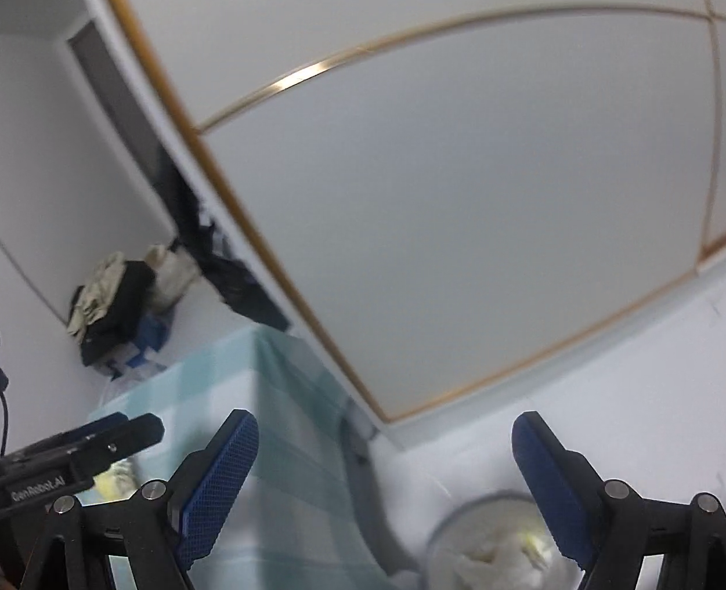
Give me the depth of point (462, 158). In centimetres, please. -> Roughly 36.2 cm
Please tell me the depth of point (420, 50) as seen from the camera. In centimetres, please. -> Roughly 28.5 cm
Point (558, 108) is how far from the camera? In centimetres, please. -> Roughly 33.1 cm
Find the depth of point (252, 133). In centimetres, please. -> Roughly 31.1 cm
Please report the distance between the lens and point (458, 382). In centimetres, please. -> Roughly 60.4 cm
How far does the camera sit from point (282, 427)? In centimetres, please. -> Roughly 40.7 cm
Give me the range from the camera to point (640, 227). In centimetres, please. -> Roughly 45.4 cm
